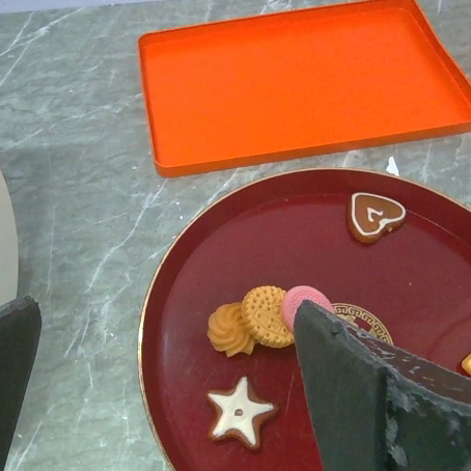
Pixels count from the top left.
Along the camera's axes, how far is it from the heart at [376, 212] to the plate at [445, 279] in each of left/right, up/down and forward/back?
A. right: 4.6 centimetres, up: 5.5 centimetres, back: 2.2 centimetres B. left: 4.6 centimetres, up: 5.5 centimetres, back: 2.2 centimetres C. left: 4.6 centimetres, down: 5.5 centimetres, back: 2.2 centimetres D. right: 4.6 centimetres, down: 5.5 centimetres, back: 2.2 centimetres
D
Is the heart less than 7 centimetres wide from edge to edge?
A. Yes B. No
A
